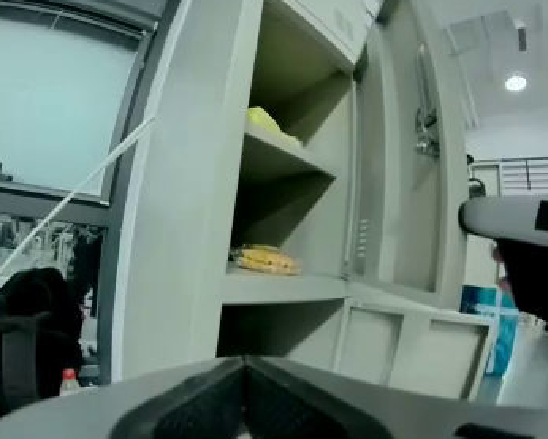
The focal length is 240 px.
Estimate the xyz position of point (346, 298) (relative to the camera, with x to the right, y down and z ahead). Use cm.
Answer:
(12.4, 13.2, 38.7)

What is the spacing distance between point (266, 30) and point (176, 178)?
12.37 inches

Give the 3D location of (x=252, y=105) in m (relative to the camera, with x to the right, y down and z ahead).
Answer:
(-0.054, -0.322, 0.641)

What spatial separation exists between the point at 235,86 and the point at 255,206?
415 millimetres

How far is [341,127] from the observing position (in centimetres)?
48.2

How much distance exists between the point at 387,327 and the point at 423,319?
6.0 cm

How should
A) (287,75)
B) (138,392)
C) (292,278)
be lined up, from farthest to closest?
1. (287,75)
2. (292,278)
3. (138,392)

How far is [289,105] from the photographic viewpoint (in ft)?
2.018

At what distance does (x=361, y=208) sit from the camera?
0.422 meters

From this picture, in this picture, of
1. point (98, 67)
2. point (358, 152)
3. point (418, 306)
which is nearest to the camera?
point (418, 306)

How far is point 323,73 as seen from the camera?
0.488 m

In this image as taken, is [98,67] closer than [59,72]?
No

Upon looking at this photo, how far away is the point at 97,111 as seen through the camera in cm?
73.4

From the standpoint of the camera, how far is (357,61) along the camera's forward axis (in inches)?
18.12

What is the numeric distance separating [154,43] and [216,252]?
105.4 cm

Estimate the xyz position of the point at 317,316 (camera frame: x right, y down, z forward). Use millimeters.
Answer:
(88, 186, 441)

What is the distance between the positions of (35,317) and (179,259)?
0.563 metres

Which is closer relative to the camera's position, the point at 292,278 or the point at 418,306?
the point at 292,278

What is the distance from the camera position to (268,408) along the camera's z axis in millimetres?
81

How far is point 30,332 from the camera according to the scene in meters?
0.349

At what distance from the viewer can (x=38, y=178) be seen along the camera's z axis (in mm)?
597

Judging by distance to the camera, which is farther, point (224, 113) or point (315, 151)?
point (315, 151)

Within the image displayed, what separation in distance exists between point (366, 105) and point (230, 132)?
0.324 meters
